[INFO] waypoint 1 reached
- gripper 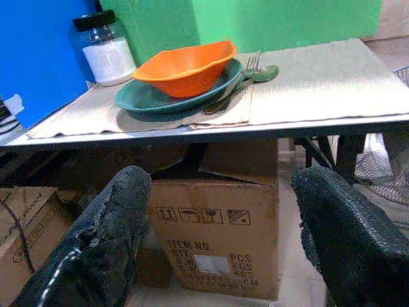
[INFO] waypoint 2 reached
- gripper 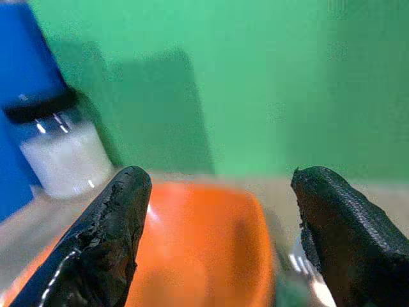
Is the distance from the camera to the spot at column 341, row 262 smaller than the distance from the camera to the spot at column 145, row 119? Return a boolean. true
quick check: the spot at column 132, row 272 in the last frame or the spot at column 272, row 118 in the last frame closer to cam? the spot at column 132, row 272 in the last frame
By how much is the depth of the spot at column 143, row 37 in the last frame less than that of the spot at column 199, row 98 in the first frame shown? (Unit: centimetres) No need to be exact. 7 cm
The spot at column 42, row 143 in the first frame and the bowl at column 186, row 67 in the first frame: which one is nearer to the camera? the spot at column 42, row 143 in the first frame
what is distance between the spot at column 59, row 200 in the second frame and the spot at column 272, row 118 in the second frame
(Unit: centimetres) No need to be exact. 36 cm
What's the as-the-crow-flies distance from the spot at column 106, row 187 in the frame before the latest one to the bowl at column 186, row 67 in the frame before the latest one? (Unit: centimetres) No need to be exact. 49 cm
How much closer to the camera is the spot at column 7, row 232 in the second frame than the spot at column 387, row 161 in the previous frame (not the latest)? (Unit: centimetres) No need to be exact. 49 cm
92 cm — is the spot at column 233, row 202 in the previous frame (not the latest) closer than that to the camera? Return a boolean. true
